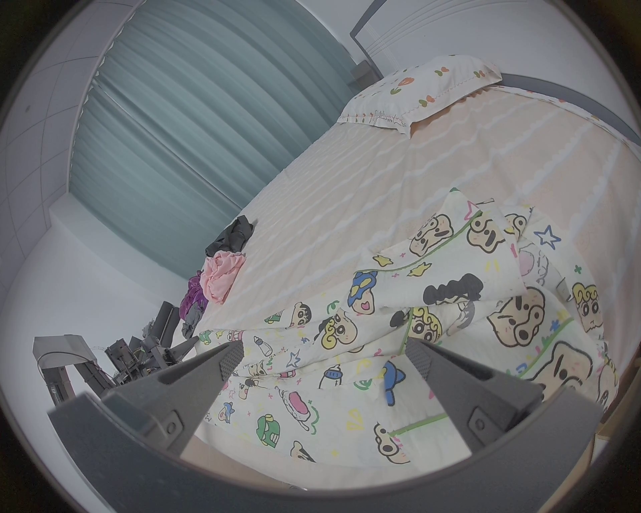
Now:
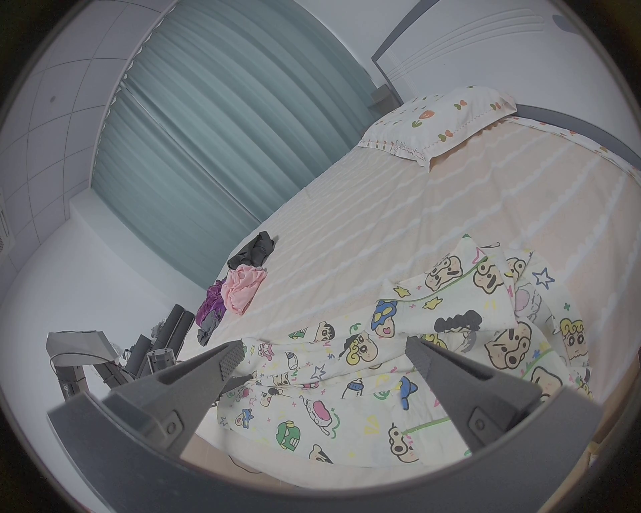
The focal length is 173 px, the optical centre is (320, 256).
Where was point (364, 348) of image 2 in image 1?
[341, 328]
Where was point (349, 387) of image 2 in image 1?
[326, 375]
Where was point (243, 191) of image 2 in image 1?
[222, 178]
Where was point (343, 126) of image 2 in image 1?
[322, 105]
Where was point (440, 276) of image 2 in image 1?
[427, 239]
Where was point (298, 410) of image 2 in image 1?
[275, 403]
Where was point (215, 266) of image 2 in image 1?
[199, 258]
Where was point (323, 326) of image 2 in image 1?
[298, 307]
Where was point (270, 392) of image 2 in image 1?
[247, 383]
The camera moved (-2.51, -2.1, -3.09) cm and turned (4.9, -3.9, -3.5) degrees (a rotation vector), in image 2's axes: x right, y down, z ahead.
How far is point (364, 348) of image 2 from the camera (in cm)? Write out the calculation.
Match in image 1: (341, 328)
Lens distortion: too large to triangulate
Depth by eye ≈ 19.4 cm
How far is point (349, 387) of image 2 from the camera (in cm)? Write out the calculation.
Match in image 1: (326, 375)
Lens distortion: too large to triangulate
Depth by eye ≈ 16.9 cm
